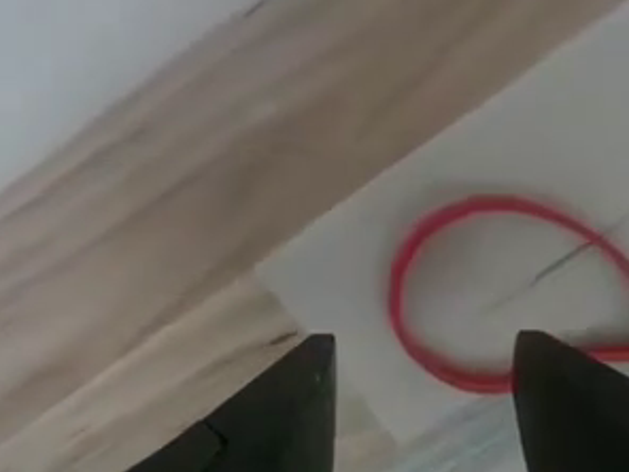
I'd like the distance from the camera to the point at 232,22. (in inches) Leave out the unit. 4.2
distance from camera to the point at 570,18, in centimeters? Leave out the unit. 10.0
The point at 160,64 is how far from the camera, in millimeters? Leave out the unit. 109
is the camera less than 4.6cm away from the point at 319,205 No.
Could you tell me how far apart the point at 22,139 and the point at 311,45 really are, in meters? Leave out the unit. 0.049
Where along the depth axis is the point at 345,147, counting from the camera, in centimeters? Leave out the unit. 11.0
